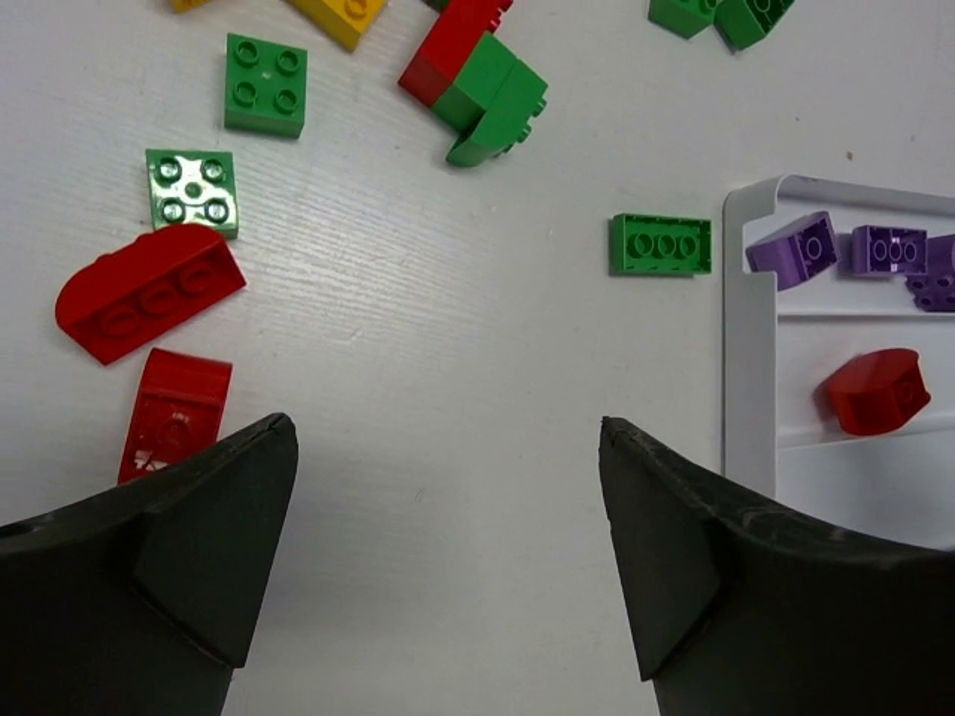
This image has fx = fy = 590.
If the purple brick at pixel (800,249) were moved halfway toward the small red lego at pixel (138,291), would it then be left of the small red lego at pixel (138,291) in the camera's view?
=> No
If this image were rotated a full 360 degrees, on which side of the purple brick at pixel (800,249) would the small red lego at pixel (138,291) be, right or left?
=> Left
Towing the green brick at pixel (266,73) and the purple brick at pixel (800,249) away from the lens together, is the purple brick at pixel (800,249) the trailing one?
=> No
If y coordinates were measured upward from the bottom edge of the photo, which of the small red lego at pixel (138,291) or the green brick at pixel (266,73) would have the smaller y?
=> The small red lego
